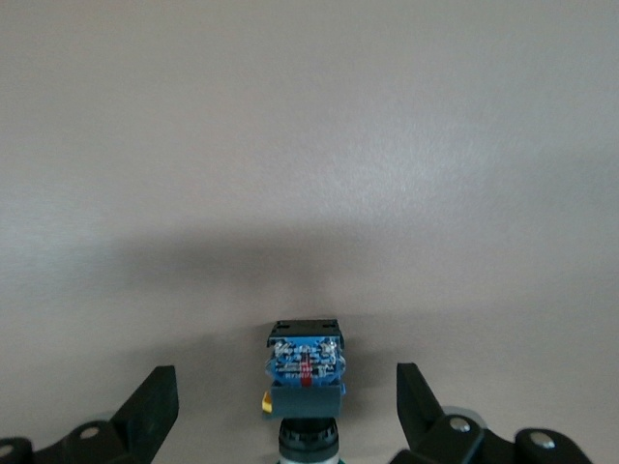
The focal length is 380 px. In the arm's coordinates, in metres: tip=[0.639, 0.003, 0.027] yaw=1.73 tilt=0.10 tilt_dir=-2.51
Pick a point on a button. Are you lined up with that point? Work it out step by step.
Button: pixel (306, 377)
Where the gripper would land: (288, 365)
Offset right in the picture ≈ 0.008 m
Offset up in the picture ≈ -0.005 m
Picture right, in the arm's axes = (cos(yaw), sin(yaw)) = (cos(1.73), sin(1.73)) = (-0.159, 0.987)
Picture up, in the arm's axes = (-sin(yaw), cos(yaw)) = (-0.987, -0.159)
Move = offset right × picture right + offset up × picture up = 0.008 × (-0.159, 0.987) + (-0.005) × (-0.987, -0.159) = (0.004, 0.009) m
Target = tip + move = (0.639, 0.003) + (0.004, 0.009) = (0.643, 0.012) m
Distance to move = √(0.004² + 0.009²) = 0.010 m
Lined up (within 0.02 m)? 0.010 < 0.02, so yes
